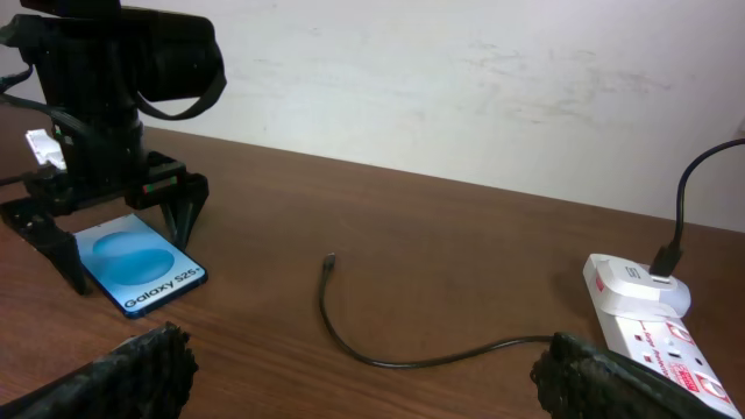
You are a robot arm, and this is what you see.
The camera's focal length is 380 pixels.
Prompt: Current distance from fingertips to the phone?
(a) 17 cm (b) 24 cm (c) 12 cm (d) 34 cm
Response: d

